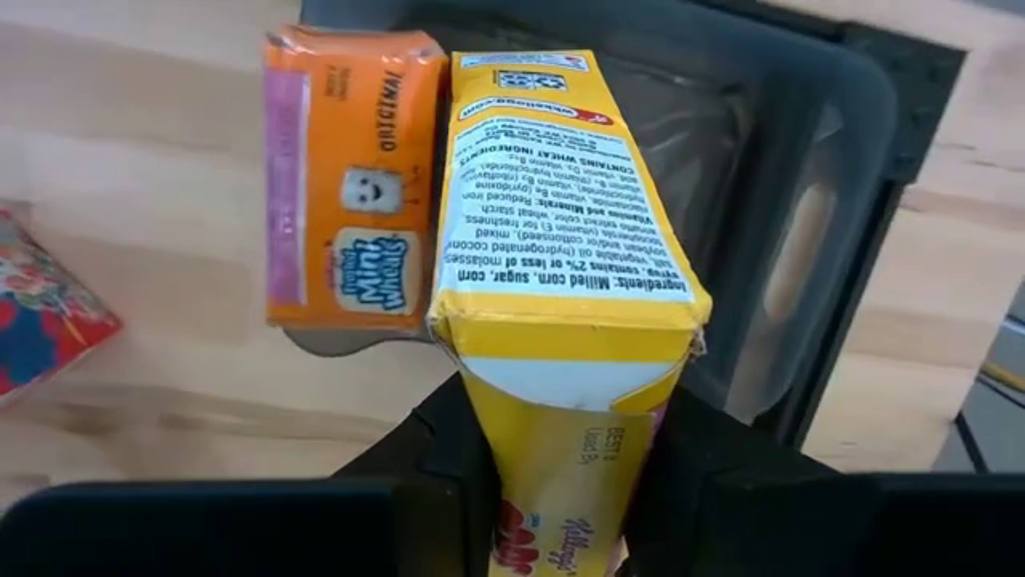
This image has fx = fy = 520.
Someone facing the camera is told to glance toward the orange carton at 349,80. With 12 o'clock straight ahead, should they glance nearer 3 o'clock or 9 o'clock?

3 o'clock

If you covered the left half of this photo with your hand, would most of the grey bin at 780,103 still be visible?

yes

